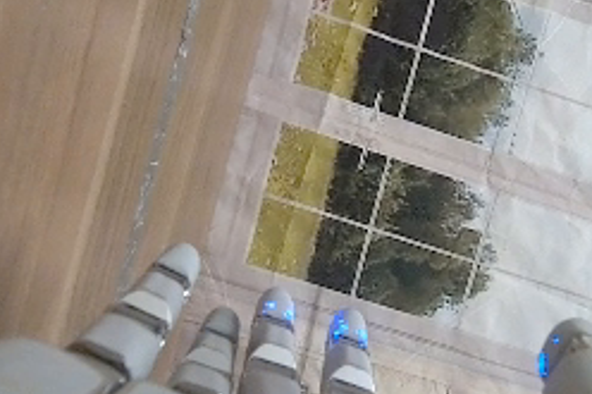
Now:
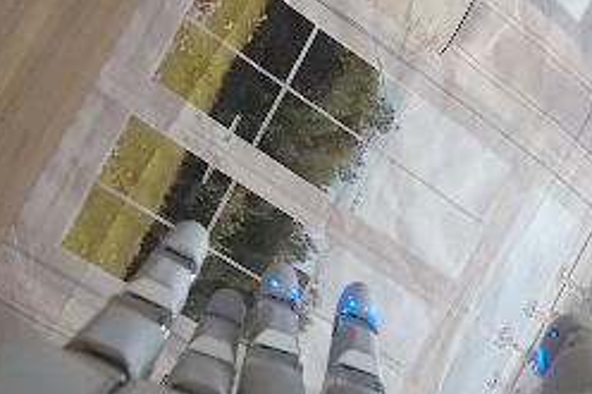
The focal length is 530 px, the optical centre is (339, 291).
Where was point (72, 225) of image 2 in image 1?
[252, 241]
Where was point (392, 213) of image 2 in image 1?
[553, 145]
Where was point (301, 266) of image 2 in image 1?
[471, 224]
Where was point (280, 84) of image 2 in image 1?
[413, 48]
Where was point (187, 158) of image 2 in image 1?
[341, 149]
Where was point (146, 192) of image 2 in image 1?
[311, 191]
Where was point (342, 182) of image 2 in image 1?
[495, 128]
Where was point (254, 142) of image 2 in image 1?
[399, 113]
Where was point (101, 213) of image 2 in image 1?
[275, 223]
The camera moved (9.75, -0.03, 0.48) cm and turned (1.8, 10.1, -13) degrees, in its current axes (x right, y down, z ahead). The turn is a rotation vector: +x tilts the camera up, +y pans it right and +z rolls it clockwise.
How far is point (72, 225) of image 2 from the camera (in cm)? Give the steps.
In image 1: (252, 241)
Lens distortion: small
With the camera's turn undone = (252, 241) rotated by (-1.8, -10.1, 13) degrees = (166, 226)
Disparity in x = 166 − 72 = 94 px
Pixels from centre = 166 − 339 = -173 px
Depth = (focal length × move right − pixels from centre × move ahead) ÷ disparity = (530 × 9.75 − (-173) × 0.48) ÷ 94 = (5167.5 − (-83.04)) ÷ 94 = 5250.54 ÷ 94 = 55.9 cm
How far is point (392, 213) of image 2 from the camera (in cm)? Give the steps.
In image 1: (553, 145)
Lens distortion: small, but non-square pixels can throw off triangulation
Depth by eye ≈ 64.4 cm
